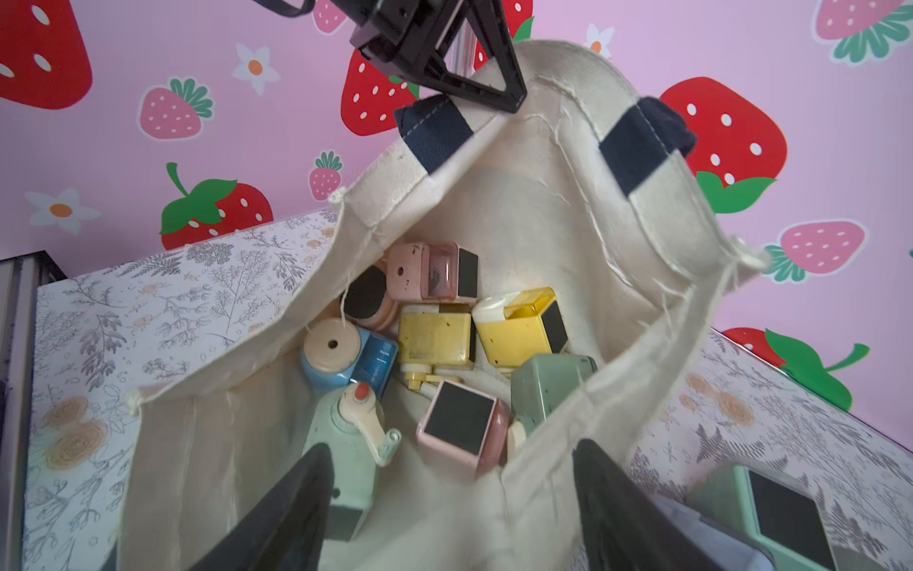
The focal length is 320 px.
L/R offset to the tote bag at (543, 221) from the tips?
Right by 8 cm

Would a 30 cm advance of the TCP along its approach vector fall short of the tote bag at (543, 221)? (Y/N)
N

